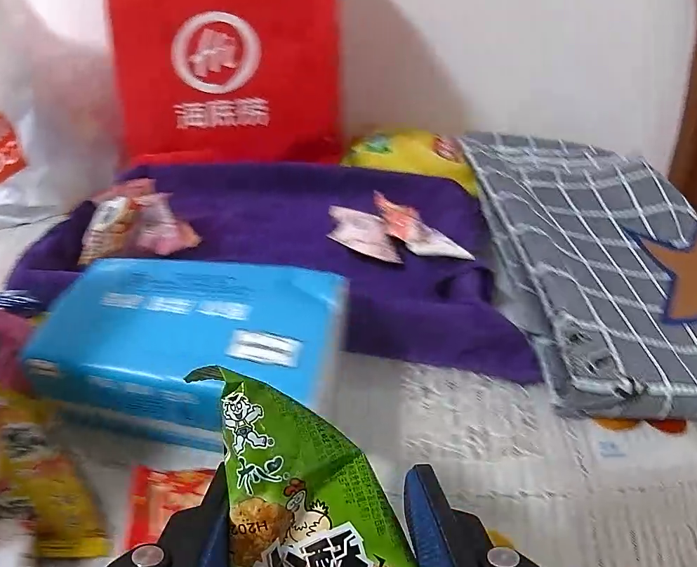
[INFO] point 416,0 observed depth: 422 mm.
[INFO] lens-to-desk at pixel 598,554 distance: 148 mm.
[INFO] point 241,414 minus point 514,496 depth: -79 mm.
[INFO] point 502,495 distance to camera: 178 mm.
